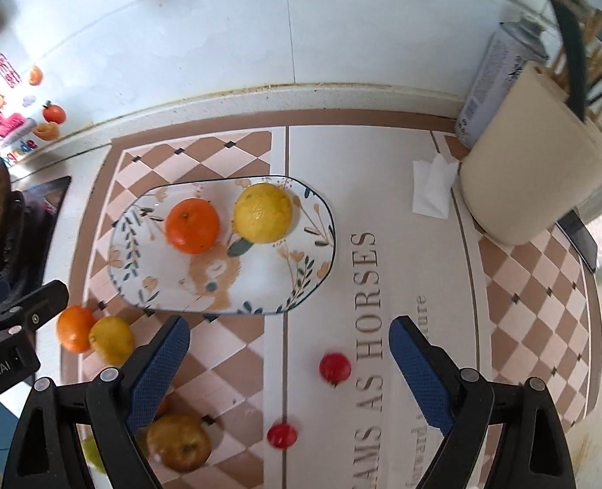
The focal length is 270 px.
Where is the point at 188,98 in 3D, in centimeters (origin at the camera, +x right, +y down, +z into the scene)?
(-17.5, -23.2, 35.5)

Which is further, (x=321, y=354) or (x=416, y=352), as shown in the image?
(x=321, y=354)

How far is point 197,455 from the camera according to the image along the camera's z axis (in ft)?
0.624

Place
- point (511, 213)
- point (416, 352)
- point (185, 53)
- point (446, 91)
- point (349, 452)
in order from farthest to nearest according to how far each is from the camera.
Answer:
point (446, 91) → point (185, 53) → point (511, 213) → point (349, 452) → point (416, 352)

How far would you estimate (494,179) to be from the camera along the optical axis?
253 millimetres

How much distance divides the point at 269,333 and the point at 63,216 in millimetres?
427

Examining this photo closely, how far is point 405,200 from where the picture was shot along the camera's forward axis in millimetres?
326

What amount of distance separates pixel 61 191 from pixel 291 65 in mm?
476

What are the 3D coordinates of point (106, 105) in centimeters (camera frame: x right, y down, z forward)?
(-32.8, -23.9, 32.7)

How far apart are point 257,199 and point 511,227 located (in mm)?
310

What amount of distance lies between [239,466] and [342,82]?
52.1 cm

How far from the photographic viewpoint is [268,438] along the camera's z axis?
0.219 metres

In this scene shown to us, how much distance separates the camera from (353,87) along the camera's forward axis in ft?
1.146

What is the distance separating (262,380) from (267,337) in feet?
0.157

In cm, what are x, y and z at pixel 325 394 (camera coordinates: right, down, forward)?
(2.7, 15.6, 24.9)

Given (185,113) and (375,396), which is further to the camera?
(185,113)

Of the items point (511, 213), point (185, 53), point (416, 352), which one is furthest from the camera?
point (185, 53)

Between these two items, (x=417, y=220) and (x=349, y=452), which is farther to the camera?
(x=417, y=220)

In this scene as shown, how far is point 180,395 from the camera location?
0.249 metres

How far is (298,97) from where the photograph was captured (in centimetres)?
36.2

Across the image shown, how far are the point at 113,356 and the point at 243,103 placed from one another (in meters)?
0.386

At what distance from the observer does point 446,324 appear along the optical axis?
0.882ft

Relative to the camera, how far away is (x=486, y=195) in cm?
27.4
